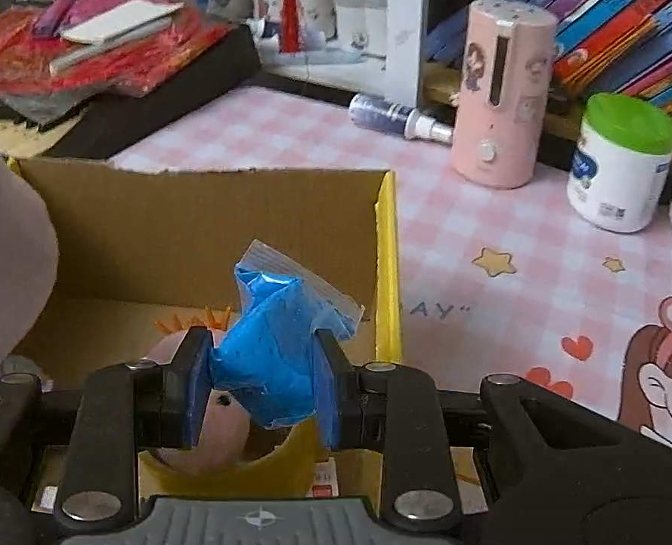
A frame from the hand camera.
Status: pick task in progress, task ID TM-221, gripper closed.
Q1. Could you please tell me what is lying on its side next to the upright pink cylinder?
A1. A dark bottle with a white tip

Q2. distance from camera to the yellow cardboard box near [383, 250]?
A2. 0.267 m

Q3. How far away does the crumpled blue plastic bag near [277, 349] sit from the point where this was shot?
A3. 0.136 m

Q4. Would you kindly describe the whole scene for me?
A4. A black gripper is holding a small clear bag with bright blue contents above an open cardboard box with yellow edges. Inside the box is a pinkish round toy with orange spiky hair. The box sits on a pink and white checked table covering, with a pink cylinder, a white tub and a row of books behind it.

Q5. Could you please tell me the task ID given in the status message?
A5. TM-221

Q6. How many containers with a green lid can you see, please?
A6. There is one container with a green lid.

